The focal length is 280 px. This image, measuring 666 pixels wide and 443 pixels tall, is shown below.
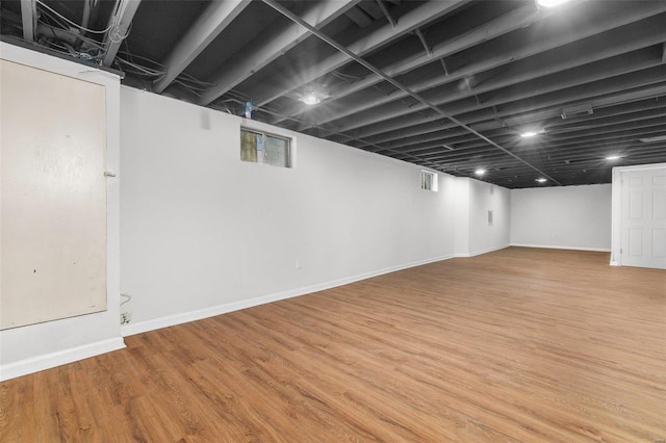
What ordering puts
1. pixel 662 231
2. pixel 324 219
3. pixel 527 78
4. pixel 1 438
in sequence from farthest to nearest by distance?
pixel 662 231, pixel 324 219, pixel 527 78, pixel 1 438

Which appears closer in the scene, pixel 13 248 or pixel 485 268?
pixel 13 248

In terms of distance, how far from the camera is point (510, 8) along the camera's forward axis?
2.16 meters

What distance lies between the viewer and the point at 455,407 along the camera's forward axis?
1.85 m

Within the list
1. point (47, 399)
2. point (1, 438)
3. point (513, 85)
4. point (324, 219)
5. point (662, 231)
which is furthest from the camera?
point (662, 231)

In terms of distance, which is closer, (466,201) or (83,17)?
(83,17)

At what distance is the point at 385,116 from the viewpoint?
4.16 m

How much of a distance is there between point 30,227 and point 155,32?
1.97 metres

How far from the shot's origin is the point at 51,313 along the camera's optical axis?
2379 millimetres

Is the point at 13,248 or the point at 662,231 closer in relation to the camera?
the point at 13,248

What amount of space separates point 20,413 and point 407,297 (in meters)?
4.15

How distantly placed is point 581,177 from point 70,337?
1307cm

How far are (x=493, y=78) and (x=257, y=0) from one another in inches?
99.4

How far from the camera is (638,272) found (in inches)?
256

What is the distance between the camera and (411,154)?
668cm

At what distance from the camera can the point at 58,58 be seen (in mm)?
2449

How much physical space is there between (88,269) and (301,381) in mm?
2158

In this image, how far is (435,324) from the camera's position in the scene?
3324 millimetres

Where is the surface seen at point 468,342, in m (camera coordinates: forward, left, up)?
(2.83, -1.35, -1.21)

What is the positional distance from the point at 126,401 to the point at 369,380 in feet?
5.52

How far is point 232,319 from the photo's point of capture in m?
3.49

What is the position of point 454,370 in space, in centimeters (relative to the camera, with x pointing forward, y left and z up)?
(230, -98, -121)

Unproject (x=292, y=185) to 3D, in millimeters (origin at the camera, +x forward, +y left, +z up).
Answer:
(4578, 646, 579)
